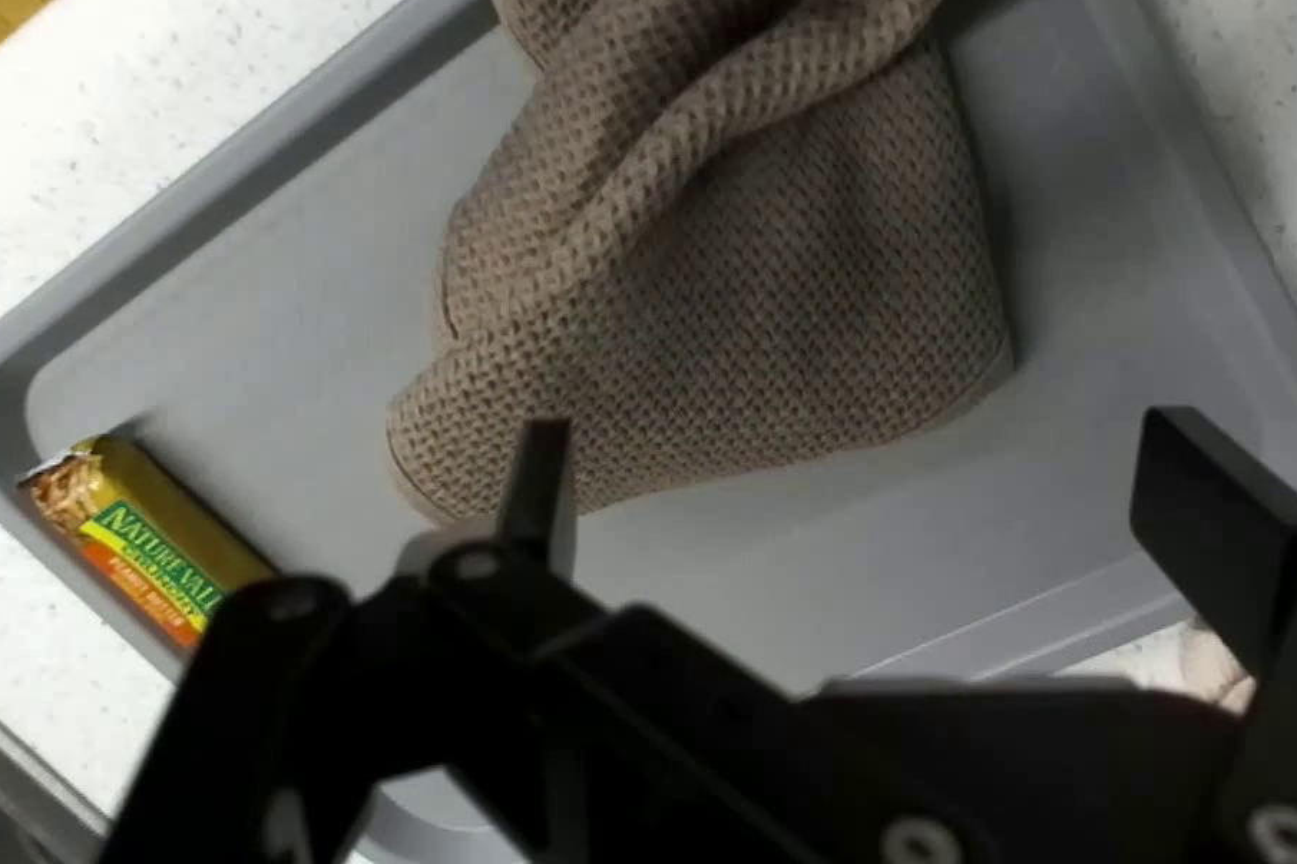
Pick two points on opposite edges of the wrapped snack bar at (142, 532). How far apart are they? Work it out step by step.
True size ≈ 4.6 cm
Endpoints: (97, 578), (187, 487)
Size in the image = sqrt((187 - 97)^2 + (578 - 487)^2) = 128 px
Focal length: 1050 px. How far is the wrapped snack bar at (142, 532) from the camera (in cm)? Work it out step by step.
Depth = focal length * true size / size in the image = 1050 * 4.6 / 128 = 37.7 cm
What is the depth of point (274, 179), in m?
0.33
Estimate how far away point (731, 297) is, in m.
0.28
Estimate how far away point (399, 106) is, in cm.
31.8
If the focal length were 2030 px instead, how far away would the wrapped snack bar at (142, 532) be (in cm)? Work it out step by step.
Depth = focal length * true size / size in the image = 2030 * 4.6 / 128 = 73.0 cm
